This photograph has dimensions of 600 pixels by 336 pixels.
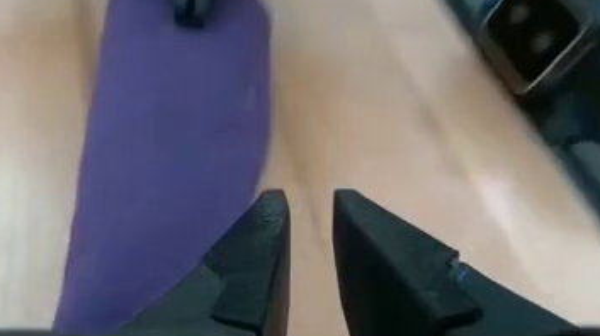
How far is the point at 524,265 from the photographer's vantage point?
0.206m

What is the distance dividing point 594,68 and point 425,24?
0.273ft

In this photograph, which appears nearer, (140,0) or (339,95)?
(140,0)

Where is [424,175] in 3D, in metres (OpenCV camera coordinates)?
(0.048, 0.003, 0.219)

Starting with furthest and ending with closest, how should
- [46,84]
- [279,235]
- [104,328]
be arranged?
[46,84]
[104,328]
[279,235]

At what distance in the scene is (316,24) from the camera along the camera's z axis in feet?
0.848

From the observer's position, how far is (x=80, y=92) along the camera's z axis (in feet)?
0.657

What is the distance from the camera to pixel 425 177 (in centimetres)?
22.0

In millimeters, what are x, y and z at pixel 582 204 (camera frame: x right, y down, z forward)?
(114, 14, 232)

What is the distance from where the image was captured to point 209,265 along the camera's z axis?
0.073 m

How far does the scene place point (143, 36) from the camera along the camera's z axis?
0.182 metres

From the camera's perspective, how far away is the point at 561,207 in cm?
22.8

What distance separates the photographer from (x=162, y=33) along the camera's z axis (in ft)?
0.606

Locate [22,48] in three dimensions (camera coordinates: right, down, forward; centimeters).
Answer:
(-10.8, -4.7, 20.5)

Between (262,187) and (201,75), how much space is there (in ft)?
0.149

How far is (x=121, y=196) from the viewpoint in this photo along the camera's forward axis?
0.490 feet

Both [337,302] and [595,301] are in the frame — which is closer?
[337,302]

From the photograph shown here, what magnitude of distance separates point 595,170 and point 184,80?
172mm

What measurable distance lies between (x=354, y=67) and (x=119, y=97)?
11.5 cm

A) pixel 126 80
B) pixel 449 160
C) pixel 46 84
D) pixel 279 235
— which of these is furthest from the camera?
pixel 449 160

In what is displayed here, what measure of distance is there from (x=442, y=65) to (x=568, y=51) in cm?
5.5

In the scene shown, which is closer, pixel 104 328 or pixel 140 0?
pixel 104 328

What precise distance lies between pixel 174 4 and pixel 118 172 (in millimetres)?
65
